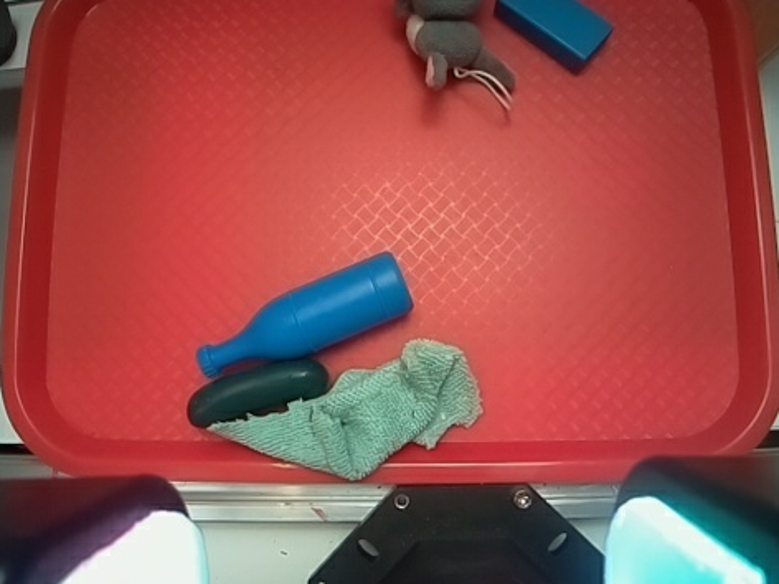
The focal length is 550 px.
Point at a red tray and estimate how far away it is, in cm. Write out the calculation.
Location: (53, 207)
Opposite edges: (12, 207), (771, 207)
Apparent size = 771 - 12 = 759 px
Actual size ≈ 42.0 cm
Distance = focal length × actual size / apparent size = 550 × 42.0 / 759 = 30.4 cm
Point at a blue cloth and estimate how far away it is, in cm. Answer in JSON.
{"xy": [367, 413], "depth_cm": 27.1}
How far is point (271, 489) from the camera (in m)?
0.29
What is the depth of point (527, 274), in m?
0.30
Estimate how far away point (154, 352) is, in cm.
29.6
